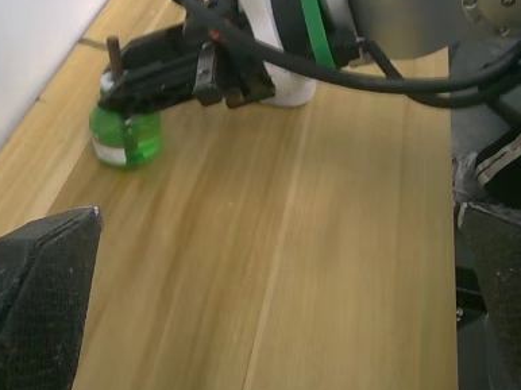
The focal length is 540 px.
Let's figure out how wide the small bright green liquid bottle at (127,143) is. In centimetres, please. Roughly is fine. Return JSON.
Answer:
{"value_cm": 4}
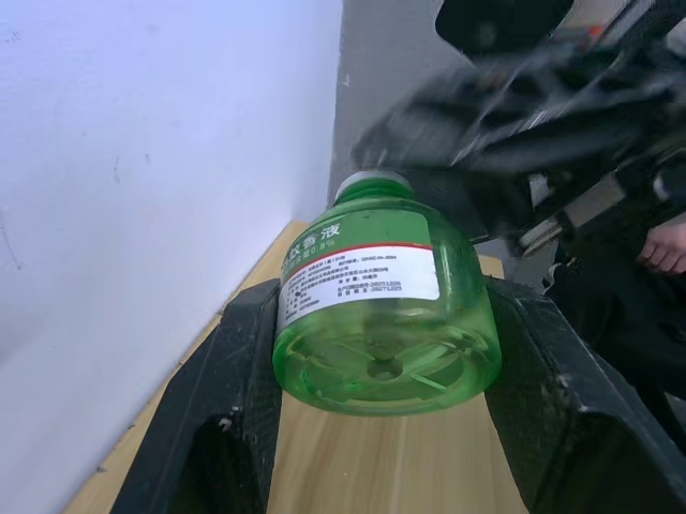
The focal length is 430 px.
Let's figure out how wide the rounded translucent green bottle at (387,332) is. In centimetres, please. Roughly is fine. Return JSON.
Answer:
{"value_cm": 4}
